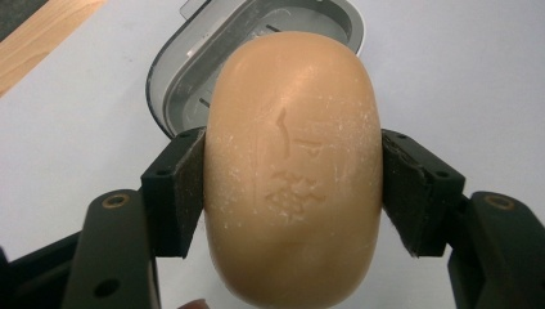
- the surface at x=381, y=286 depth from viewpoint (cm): 18
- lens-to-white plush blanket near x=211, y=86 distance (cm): white plush blanket not found
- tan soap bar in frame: yes
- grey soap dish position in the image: x=193, y=61
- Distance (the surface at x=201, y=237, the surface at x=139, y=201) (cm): 12
